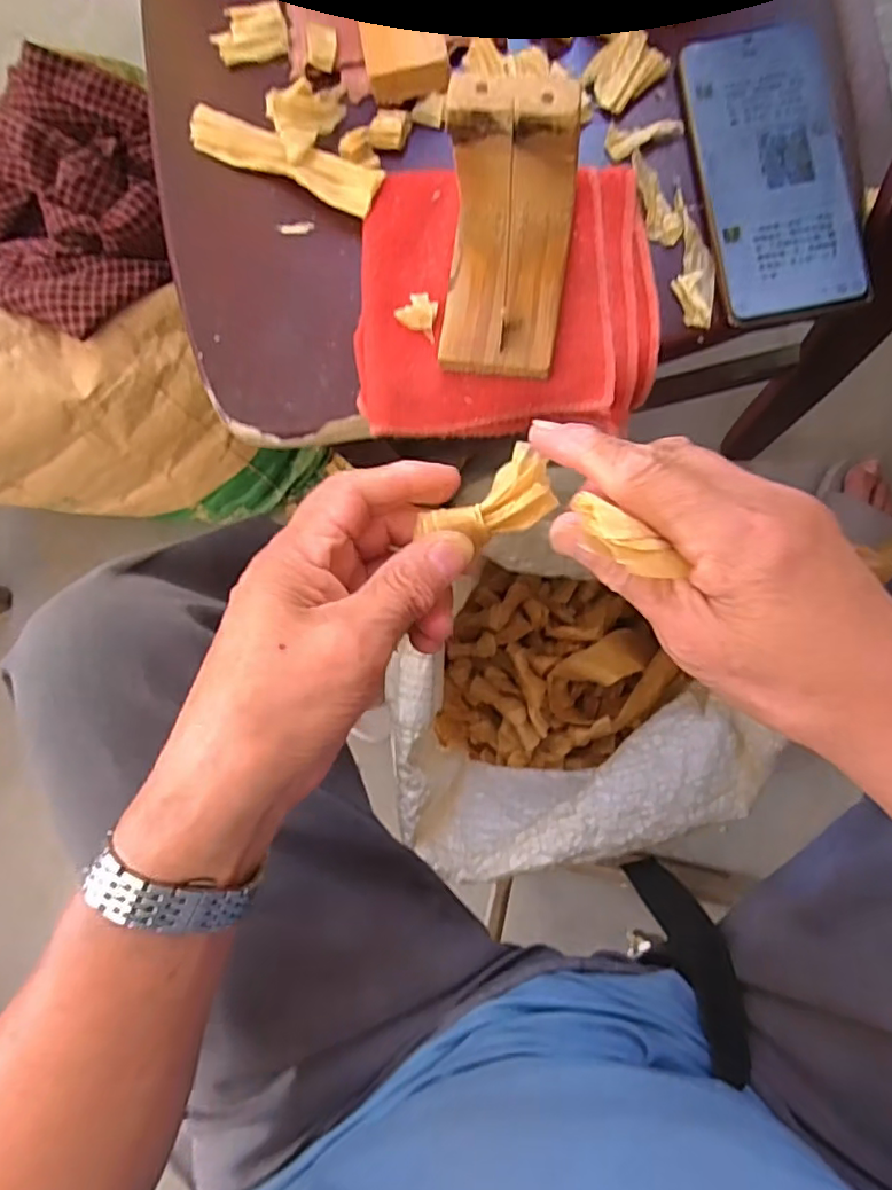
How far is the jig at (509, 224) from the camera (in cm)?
32.7
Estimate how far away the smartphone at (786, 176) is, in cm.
36.1
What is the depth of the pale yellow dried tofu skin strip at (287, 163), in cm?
38.1
